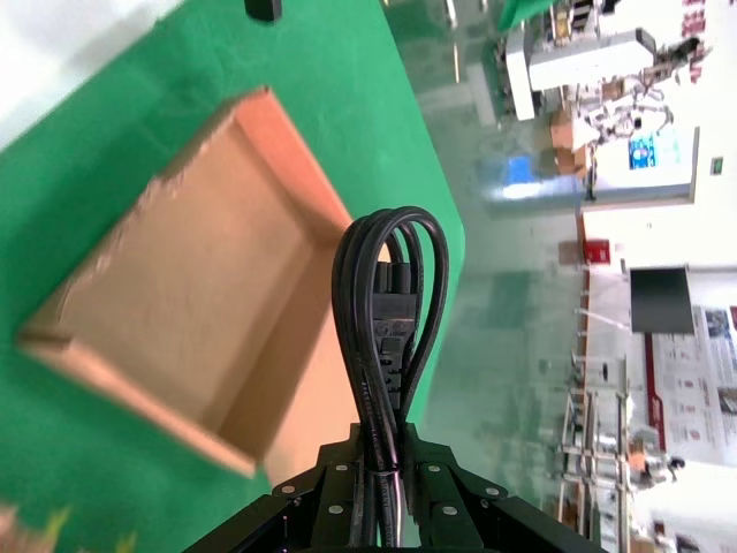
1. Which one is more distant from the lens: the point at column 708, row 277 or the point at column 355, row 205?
point at column 708, row 277
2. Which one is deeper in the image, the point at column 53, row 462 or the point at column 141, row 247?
point at column 141, row 247
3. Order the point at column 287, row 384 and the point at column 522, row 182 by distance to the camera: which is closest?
point at column 287, row 384
